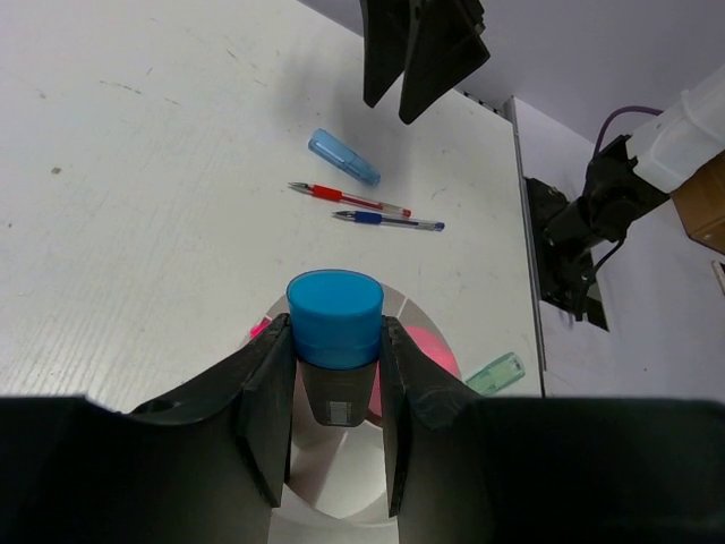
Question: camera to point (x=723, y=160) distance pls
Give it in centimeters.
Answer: 79.0 cm

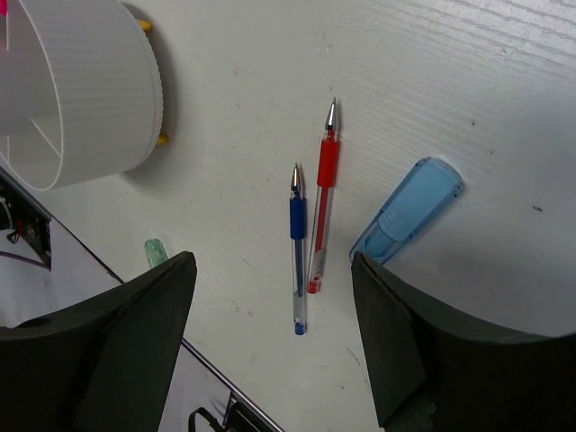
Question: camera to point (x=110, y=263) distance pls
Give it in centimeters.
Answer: 45.8 cm

